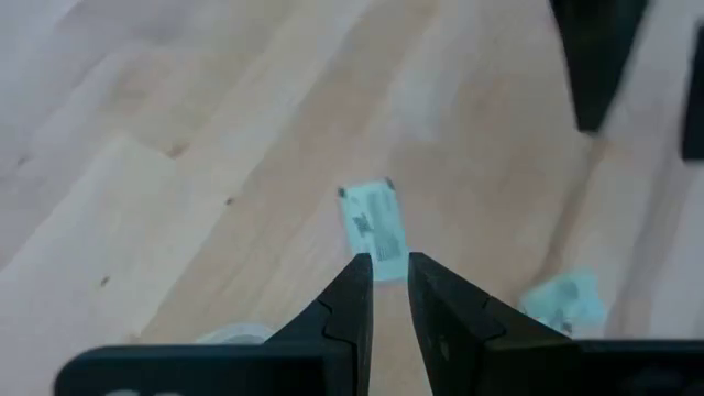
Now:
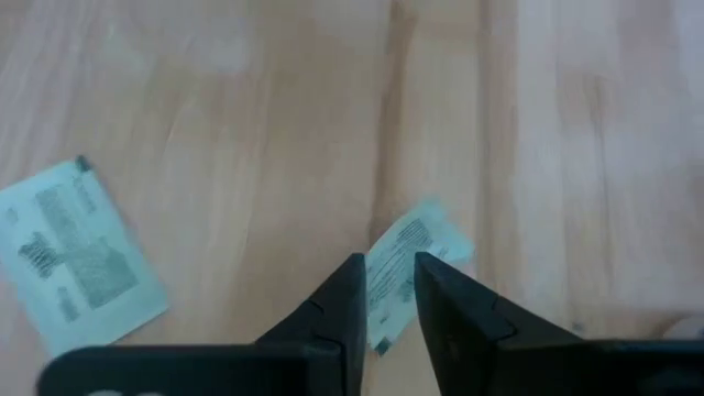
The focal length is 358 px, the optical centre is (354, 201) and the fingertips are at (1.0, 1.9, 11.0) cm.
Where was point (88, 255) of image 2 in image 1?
[383, 233]
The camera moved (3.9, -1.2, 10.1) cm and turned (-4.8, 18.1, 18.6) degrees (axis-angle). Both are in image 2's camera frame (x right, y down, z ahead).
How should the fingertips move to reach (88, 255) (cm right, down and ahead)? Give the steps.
Same point in image 1: (383, 233)
Lens distortion: small
Without the rotation = (383, 233) rotated by (4.8, -18.1, -18.6) degrees = (274, 211)
Parallax in x = 274 - 88 = 186 px
Pixels from centre = 274 - 354 = -80 px
Depth = (focal length * move right - pixels from centre * move ahead) / parallax = (358 * 3.9 - (-80) * 10.1) / 186 = (1396.2 - (-808)) / 186 = 2204.2 / 186 = 11.9 cm
Right of the camera ≈ -9.0 cm
Down from the camera ≈ 1.8 cm
From the fingertips = (right, down, depth) - fingertips = (-9.0, 1.8, 11.9) - (1.0, 1.9, 11.0) = (-10.0, -0.1, 0.9) cm
If I closed now, would that point be between the fingertips? no
